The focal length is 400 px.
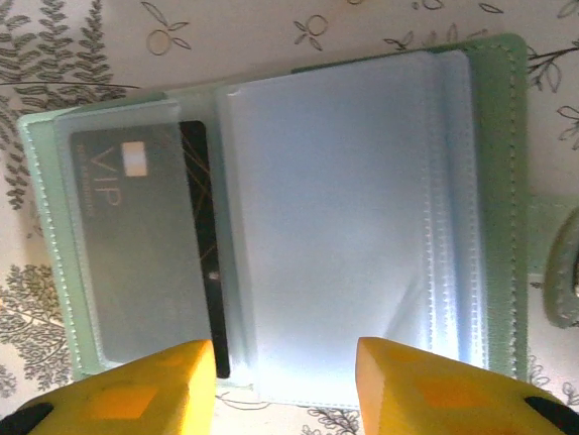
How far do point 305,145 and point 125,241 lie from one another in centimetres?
7.7

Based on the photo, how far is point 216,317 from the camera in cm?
13.1

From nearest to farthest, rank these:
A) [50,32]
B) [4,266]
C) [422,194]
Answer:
[422,194], [50,32], [4,266]

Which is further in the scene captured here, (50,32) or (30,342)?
(30,342)

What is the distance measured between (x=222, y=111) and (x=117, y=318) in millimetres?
91

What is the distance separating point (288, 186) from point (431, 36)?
0.183ft

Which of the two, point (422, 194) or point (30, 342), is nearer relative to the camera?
point (422, 194)

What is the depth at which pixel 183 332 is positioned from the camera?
13.8 centimetres

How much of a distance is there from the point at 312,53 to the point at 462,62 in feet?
0.133

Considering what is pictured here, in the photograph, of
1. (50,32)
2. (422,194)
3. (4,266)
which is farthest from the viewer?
(4,266)

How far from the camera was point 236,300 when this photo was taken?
0.126m

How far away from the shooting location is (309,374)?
124 mm

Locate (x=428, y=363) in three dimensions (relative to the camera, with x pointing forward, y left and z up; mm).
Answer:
(77, -27, -28)

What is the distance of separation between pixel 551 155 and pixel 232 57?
93mm

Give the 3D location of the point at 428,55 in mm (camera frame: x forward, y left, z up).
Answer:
(104, -37, 43)

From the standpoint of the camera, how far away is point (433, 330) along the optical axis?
11.8 cm

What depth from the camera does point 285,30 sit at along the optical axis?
0.113 meters

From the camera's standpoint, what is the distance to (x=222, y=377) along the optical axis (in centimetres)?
13.6

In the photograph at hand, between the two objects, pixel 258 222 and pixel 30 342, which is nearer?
pixel 258 222

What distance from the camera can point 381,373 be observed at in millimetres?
74

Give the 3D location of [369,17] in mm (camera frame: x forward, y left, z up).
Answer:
(106, -22, 54)

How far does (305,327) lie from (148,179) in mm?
72

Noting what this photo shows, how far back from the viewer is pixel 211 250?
12.8 cm
